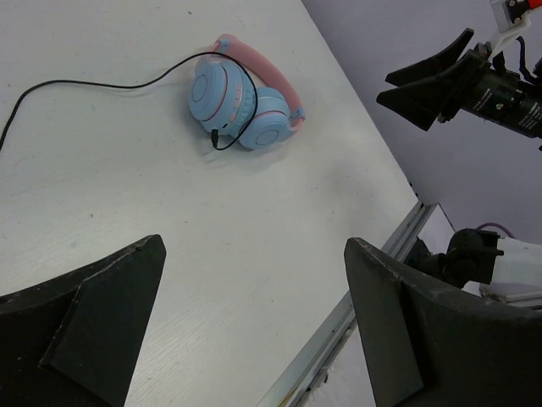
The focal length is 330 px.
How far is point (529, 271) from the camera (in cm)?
48.3
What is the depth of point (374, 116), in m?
0.84
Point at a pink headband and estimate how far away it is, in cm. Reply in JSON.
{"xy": [226, 44], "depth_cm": 48.3}
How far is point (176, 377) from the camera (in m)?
0.29
